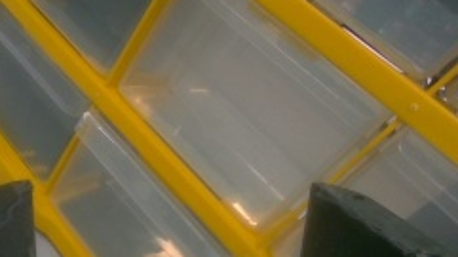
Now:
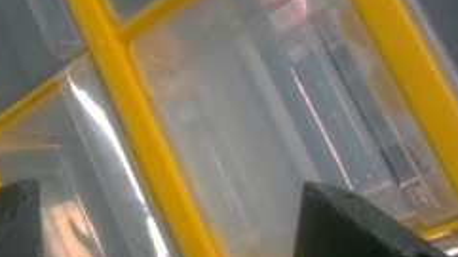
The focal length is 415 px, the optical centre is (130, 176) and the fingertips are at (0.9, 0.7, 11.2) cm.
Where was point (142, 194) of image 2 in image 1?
[166, 196]
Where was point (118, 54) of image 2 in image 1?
[112, 97]
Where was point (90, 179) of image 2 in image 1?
[130, 200]
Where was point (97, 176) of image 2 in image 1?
[130, 194]
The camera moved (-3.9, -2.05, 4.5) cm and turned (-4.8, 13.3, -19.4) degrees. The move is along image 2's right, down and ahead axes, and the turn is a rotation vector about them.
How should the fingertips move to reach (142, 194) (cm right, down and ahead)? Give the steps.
Match in image 1: (166, 196)
Lens distortion: small
Without the rotation = (166, 196) rotated by (4.8, -13.3, 19.4) degrees = (68, 156)
Parallax in x = 68 - 142 = -74 px
Pixels from centre = 68 - 130 = -62 px
Depth = (focal length * move right - pixels from centre * move ahead) / parallax = (415 * (-3.9) - (-62) * 4.5) / (-74) = (-1618.5 - (-279)) / (-74) = -1339.5 / (-74) = 18.1 cm
Right of the camera = (x - centre x) * depth / focal length = (142 - 130) * 18.1 / 415 = 0.5 cm
Down from the camera = (y - centre y) * depth / focal length = (194 - 176) * 18.1 / 415 = 0.8 cm
From the fingertips = (right, down, depth) - fingertips = (0.5, 0.8, 18.1) - (0.9, 0.7, 11.2) = (-0.4, 0.1, 6.9) cm
Between the fingers? no
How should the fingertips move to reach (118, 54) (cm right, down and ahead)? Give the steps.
Match in image 1: (112, 97)
Lens distortion: small
Without the rotation = (112, 97) rotated by (4.8, -13.3, 19.4) degrees = (49, 40)
Parallax in x = 49 - 118 = -69 px
Pixels from centre = 49 - 130 = -81 px
Depth = (focal length * move right - pixels from centre * move ahead) / parallax = (415 * (-3.9) - (-81) * 4.5) / (-69) = (-1618.5 - (-364.5)) / (-69) = -1254 / (-69) = 18.2 cm
Right of the camera = (x - centre x) * depth / focal length = (118 - 130) * 18.2 / 415 = -0.5 cm
Down from the camera = (y - centre y) * depth / focal length = (54 - 176) * 18.2 / 415 = -5.4 cm
From the fingertips = (right, down, depth) - fingertips = (-0.5, -5.4, 18.2) - (0.9, 0.7, 11.2) = (-1.4, -6.1, 7.0) cm
Between the fingers? no
